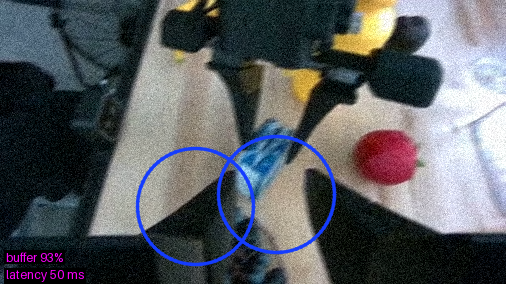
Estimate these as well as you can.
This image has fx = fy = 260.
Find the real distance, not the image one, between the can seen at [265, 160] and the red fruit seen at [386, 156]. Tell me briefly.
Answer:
About 136 mm.
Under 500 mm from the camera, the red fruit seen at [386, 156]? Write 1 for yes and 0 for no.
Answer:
1
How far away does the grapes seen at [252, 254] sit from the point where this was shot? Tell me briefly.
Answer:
249 mm from the camera.
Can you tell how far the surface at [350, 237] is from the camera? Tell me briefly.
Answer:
The depth is 68 mm.
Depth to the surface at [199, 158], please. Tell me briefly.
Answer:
Its depth is about 306 mm.
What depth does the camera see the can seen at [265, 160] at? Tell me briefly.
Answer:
Somewhere near 230 mm.
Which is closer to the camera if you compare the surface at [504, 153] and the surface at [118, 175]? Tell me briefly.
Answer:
Going with the surface at [118, 175].
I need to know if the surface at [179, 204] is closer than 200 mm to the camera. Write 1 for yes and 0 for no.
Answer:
0
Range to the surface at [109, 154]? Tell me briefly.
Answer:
Close to 294 mm.
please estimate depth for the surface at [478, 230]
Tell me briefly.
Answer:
It's 307 mm away.
